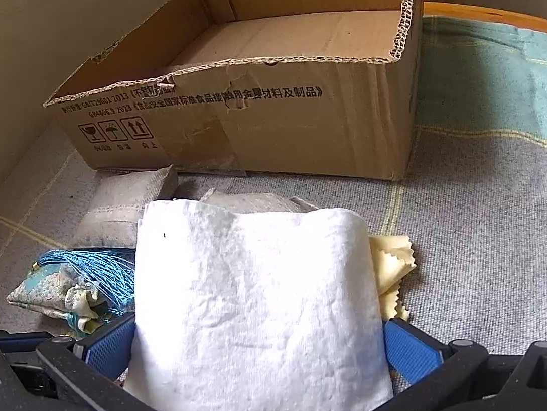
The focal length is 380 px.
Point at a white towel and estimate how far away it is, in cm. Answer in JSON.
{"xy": [258, 312], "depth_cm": 14.0}
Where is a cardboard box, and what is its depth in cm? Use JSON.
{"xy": [286, 67], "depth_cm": 15.9}
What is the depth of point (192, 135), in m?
0.22
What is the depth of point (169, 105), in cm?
20.6
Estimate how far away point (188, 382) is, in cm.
11.7
